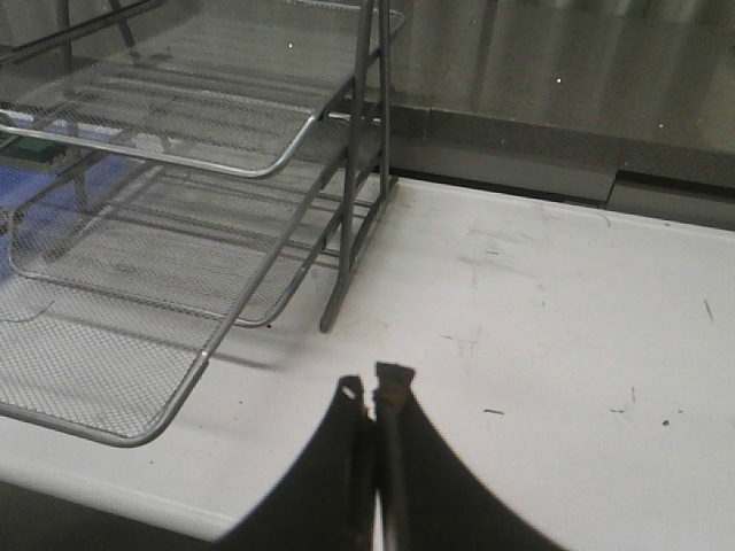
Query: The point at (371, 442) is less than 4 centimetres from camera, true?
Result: No
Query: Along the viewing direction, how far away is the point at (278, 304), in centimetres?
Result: 42.9 centimetres
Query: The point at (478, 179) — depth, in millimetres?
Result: 693 millimetres
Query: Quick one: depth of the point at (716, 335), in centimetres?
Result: 51.0 centimetres
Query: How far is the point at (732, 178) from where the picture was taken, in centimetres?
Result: 60.9 centimetres
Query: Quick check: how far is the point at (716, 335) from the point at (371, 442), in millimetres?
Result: 525 millimetres
